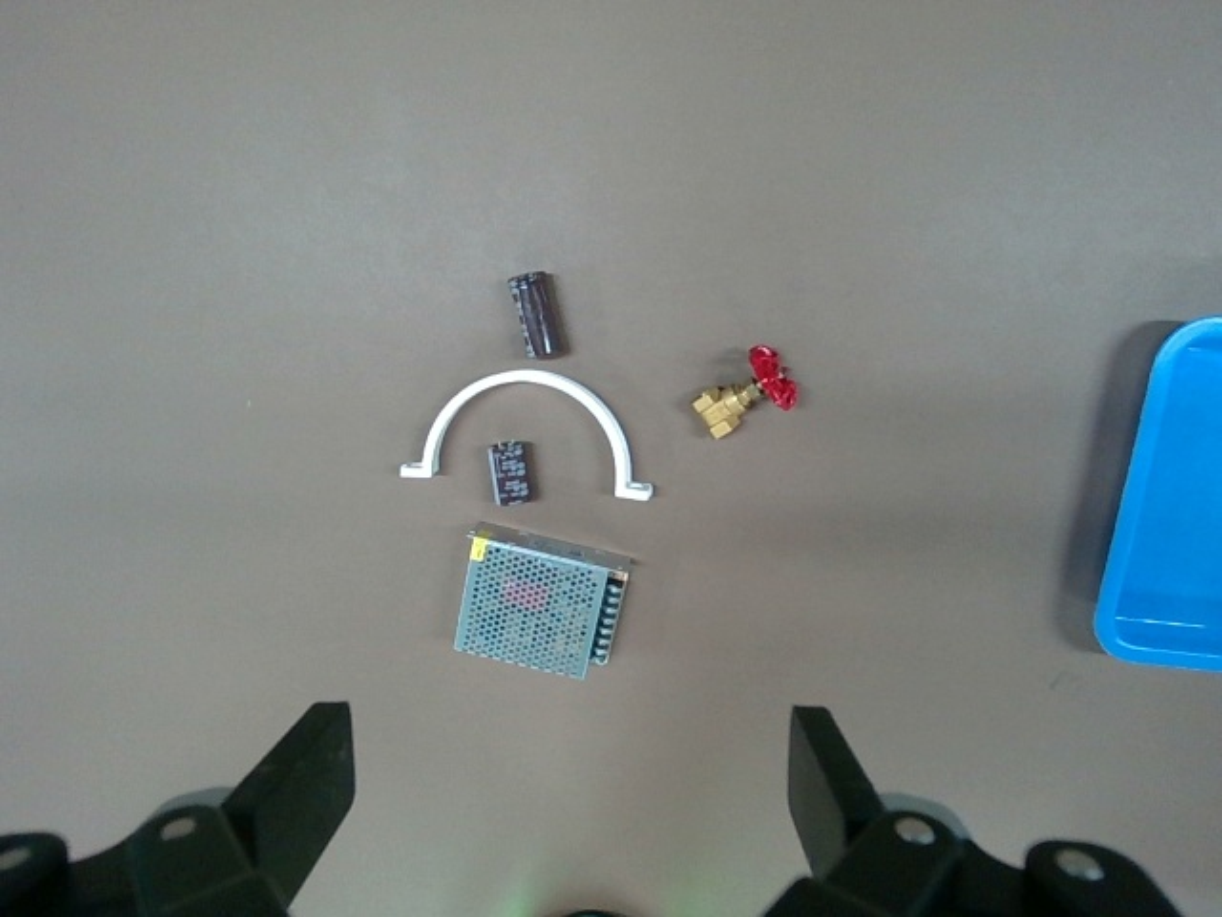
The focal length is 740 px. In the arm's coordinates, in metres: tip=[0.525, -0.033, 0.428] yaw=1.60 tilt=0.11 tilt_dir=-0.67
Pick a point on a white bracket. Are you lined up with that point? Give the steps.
White bracket: at (631, 488)
Spot straight below the gripper: (642, 450)
Offset right in the picture ≈ -0.009 m
Offset up in the picture ≈ -0.027 m
Picture right, in the arm's axes = (cos(yaw), sin(yaw)) = (cos(1.60), sin(1.60)) = (-0.029, 1.000)
Picture up, in the arm's axes = (-sin(yaw), cos(yaw)) = (-1.000, -0.029)
Move = offset right × picture right + offset up × picture up = -0.009 × (-0.029, 1.000) + (-0.027) × (-1.000, -0.029) = (0.027, -0.008) m
Goal = tip + move = (0.525, -0.033) + (0.027, -0.008) = (0.552, -0.041) m
Distance to move = √(0.027² + (-0.008)²) = 0.028 m
Lined up (within 0.02 m)? 0.028 ≥ 0.02, so no
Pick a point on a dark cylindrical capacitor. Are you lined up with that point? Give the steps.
Dark cylindrical capacitor: at (531, 287)
Spot straight below the gripper: (642, 450)
Offset right in the picture ≈ -0.078 m
Offset up in the picture ≈ 0.127 m
Picture right, in the arm's axes = (cos(yaw), sin(yaw)) = (cos(1.60), sin(1.60)) = (-0.029, 1.000)
Picture up, in the arm's axes = (-sin(yaw), cos(yaw)) = (-1.000, -0.029)
Move = offset right × picture right + offset up × picture up = -0.078 × (-0.029, 1.000) + 0.127 × (-1.000, -0.029) = (-0.125, -0.082) m
Goal = tip + move = (0.525, -0.033) + (-0.125, -0.082) = (0.400, -0.115) m
Distance to move = √((-0.125)² + (-0.082)²) = 0.149 m
Lined up (within 0.02 m)? 0.149 ≥ 0.02, so no
